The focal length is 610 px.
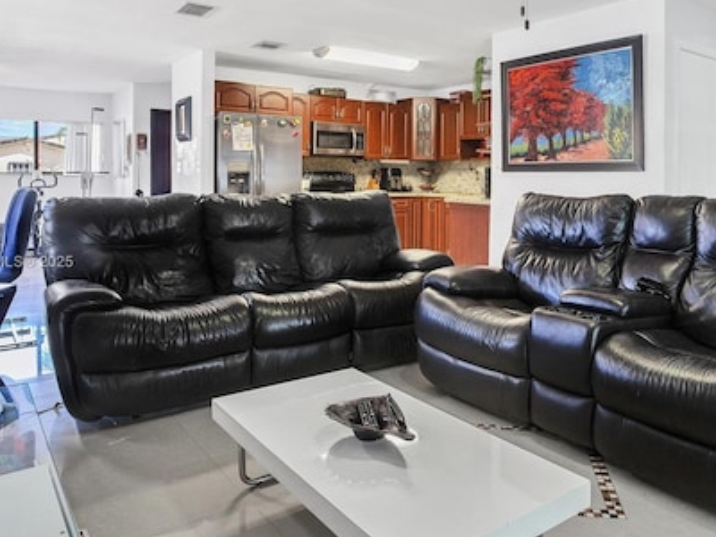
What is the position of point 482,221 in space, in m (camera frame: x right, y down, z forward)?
(1.24, -0.47, 5.96)

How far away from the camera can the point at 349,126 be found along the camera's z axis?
24.9ft

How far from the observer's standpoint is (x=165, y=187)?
872 centimetres

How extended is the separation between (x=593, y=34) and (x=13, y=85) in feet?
25.7

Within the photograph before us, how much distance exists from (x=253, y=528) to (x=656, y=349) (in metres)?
1.51

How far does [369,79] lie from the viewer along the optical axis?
7.75m

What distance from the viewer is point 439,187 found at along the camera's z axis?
340 inches

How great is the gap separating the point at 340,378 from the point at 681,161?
3190 mm

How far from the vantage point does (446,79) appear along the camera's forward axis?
24.9 ft

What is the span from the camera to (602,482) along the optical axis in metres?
2.19

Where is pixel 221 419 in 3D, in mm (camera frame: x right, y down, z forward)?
(-456, 511, 2126)

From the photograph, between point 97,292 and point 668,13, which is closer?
point 97,292

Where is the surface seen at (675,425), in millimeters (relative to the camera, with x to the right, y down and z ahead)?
(1055, 521, 1939)

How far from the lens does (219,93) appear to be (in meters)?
6.55

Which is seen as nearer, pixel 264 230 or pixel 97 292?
pixel 97 292

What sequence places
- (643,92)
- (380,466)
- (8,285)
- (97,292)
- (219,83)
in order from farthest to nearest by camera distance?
(219,83) > (643,92) > (8,285) > (97,292) > (380,466)

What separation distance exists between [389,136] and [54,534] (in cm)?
696

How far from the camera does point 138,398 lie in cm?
285

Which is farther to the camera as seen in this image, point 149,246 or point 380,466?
point 149,246

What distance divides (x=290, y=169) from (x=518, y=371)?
4.87 meters

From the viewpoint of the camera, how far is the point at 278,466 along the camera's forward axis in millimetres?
1710

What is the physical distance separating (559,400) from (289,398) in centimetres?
109

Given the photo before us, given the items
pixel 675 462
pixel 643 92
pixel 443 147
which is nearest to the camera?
pixel 675 462
